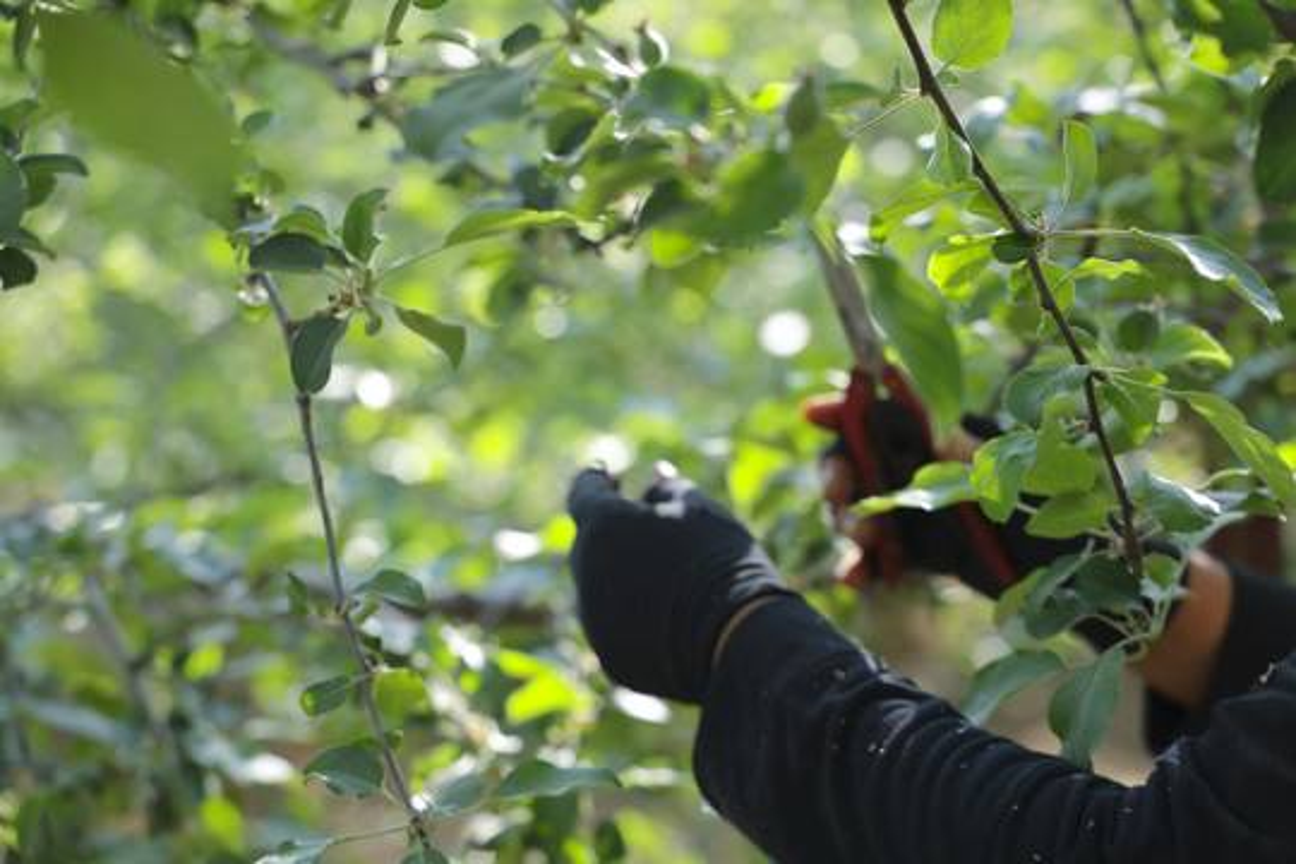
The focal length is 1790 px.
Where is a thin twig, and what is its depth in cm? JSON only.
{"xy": [337, 577], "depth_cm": 71.4}
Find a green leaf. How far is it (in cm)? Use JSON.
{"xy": [140, 104], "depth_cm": 49.4}
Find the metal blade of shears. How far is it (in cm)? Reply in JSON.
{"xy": [850, 306], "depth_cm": 89.1}
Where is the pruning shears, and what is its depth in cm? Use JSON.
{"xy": [874, 426], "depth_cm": 90.5}
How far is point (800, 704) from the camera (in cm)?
72.8
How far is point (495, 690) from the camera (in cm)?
93.8
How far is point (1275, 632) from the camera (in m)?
0.89
